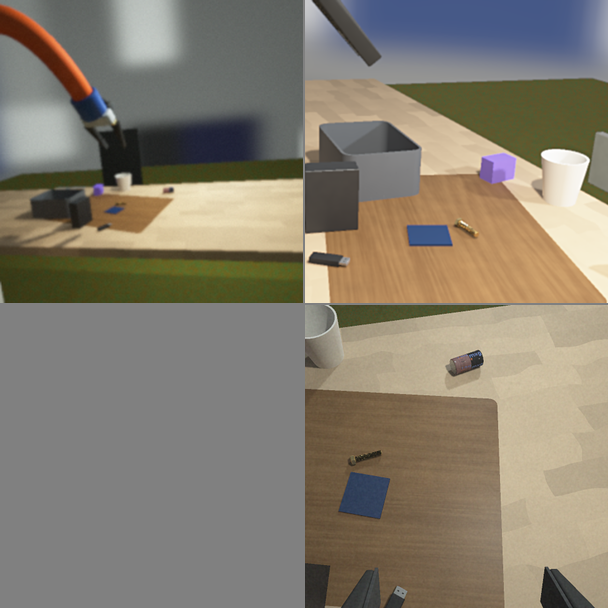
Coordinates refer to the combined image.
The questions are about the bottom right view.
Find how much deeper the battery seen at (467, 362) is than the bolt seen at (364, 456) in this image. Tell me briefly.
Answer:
6.4 cm.
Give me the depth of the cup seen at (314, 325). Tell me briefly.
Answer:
I'd estimate 43.3 cm.
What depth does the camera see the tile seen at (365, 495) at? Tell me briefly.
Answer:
Estimated at 36.7 cm.
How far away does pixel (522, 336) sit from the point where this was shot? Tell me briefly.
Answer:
About 51.1 cm from the camera.
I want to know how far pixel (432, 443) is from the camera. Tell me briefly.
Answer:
Maybe 41.0 cm.
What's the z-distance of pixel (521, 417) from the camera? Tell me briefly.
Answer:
Maybe 44.1 cm.
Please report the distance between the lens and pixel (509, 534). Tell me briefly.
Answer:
36.7 cm.
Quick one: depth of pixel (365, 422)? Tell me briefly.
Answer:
The depth is 41.6 cm.
